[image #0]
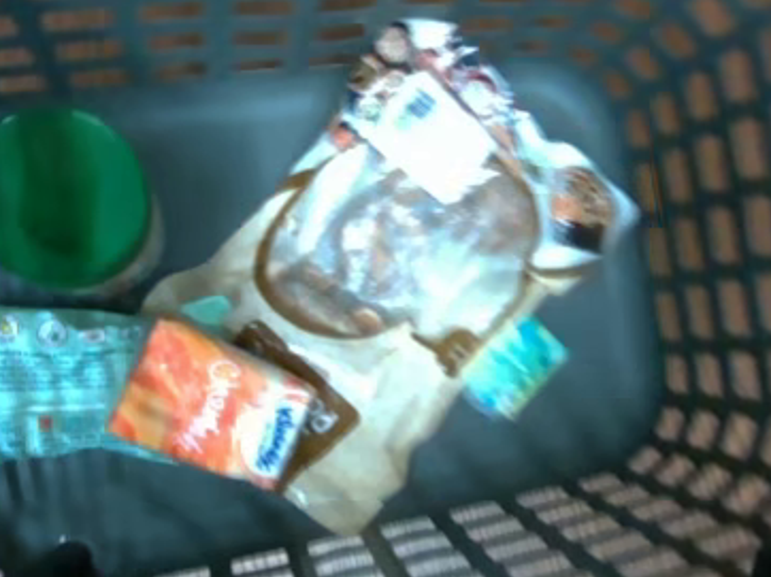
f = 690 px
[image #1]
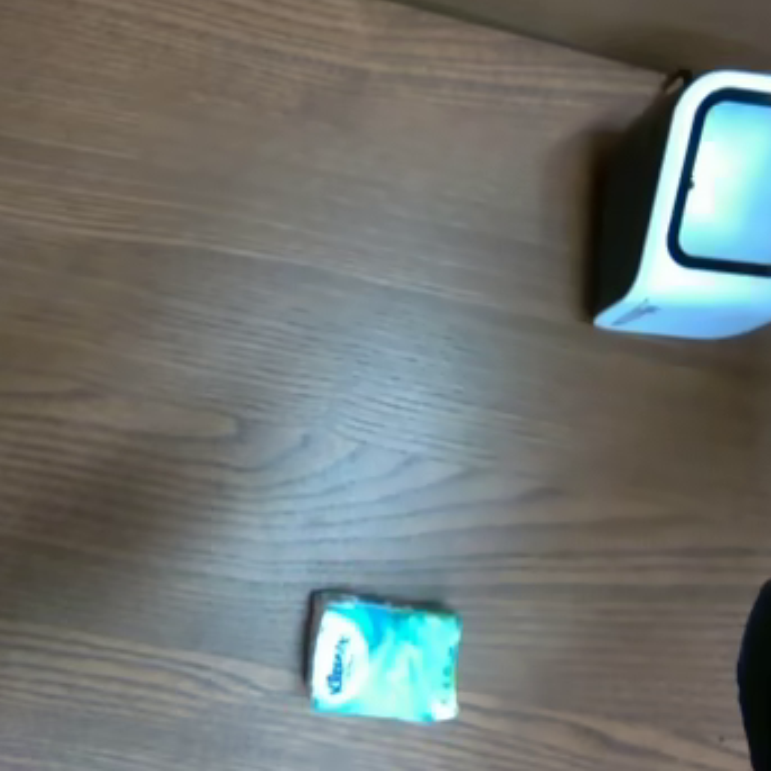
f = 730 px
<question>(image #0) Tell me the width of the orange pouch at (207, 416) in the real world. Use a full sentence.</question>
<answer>The real-world width of the orange pouch at (207, 416) is close to 49 mm.</answer>
